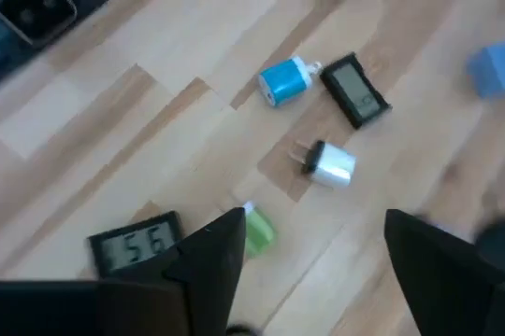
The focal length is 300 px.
Would pushing the white charger away from the digital clock send it rightward in this image?

yes

Is the digital clock's pixel x-coordinate greater than half the image width?

no

